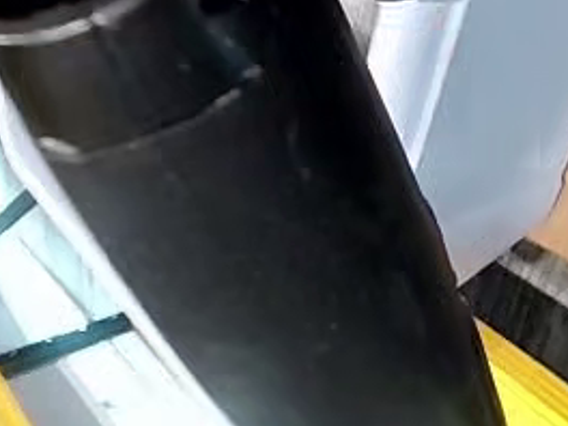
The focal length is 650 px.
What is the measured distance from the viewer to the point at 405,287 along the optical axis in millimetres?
90

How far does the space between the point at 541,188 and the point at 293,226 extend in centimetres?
50.3

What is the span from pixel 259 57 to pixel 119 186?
2.0 centimetres

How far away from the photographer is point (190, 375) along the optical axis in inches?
3.55

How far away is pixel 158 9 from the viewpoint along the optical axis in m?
0.062

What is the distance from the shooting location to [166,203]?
0.074 metres

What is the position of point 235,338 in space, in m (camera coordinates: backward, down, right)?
(-0.086, 0.016, -0.006)

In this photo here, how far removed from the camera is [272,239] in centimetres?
7.9

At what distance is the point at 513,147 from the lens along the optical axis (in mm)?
452

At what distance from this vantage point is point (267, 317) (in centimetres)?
8.5

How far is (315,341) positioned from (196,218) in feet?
0.080

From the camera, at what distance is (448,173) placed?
403 mm

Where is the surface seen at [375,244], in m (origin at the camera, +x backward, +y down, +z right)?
(-0.085, 0.004, 0.012)

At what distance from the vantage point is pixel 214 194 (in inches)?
2.92

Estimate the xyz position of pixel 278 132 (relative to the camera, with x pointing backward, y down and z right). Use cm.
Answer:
(-7.2, -0.9, 0.0)

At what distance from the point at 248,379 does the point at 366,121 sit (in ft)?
0.123

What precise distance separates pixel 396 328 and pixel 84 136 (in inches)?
1.88
